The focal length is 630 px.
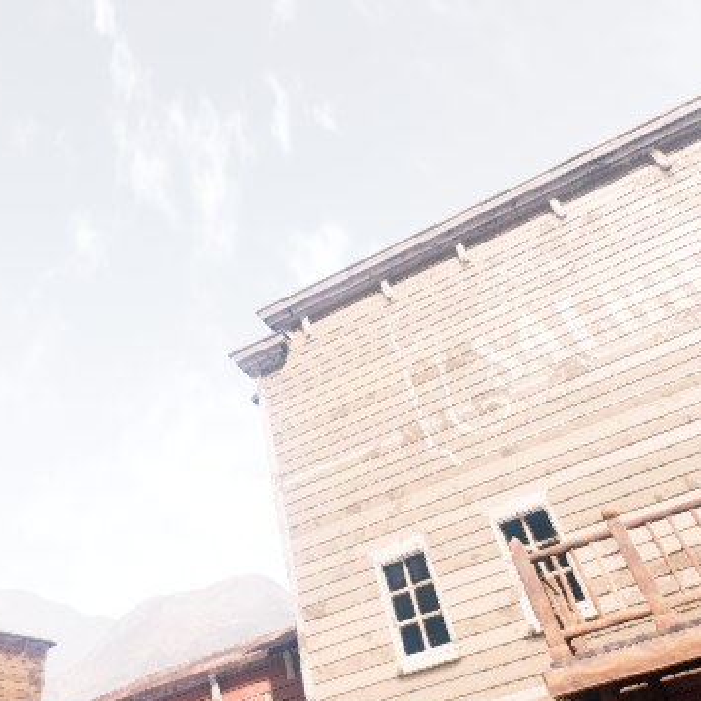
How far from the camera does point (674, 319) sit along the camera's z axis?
426 inches

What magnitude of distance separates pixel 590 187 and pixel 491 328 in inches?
138

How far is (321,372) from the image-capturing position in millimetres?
13094

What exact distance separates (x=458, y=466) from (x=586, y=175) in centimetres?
617

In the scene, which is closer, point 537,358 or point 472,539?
point 472,539

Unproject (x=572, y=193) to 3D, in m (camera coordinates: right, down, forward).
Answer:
(4.33, -3.19, 12.61)

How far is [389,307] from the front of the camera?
13141 mm

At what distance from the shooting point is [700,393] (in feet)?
33.5

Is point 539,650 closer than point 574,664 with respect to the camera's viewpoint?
No

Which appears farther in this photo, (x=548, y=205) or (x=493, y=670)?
(x=548, y=205)

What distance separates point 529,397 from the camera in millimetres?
11200

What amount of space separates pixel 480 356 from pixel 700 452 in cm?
354

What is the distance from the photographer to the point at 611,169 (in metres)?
12.4

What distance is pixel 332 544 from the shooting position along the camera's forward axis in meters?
11.4

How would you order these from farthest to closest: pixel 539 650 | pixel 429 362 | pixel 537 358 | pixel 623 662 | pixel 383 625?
pixel 429 362 → pixel 537 358 → pixel 383 625 → pixel 539 650 → pixel 623 662

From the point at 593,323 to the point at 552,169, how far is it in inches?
132

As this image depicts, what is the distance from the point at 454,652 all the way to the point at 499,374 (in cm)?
435

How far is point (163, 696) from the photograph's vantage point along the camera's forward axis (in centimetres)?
1460

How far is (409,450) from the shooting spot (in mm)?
11614

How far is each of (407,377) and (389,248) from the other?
2887 millimetres

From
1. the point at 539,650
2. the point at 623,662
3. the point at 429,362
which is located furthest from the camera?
the point at 429,362

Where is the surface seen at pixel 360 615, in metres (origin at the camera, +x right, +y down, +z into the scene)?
(0.07, 4.04, 10.75)

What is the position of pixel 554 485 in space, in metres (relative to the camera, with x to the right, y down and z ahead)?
(3.04, 1.95, 10.44)
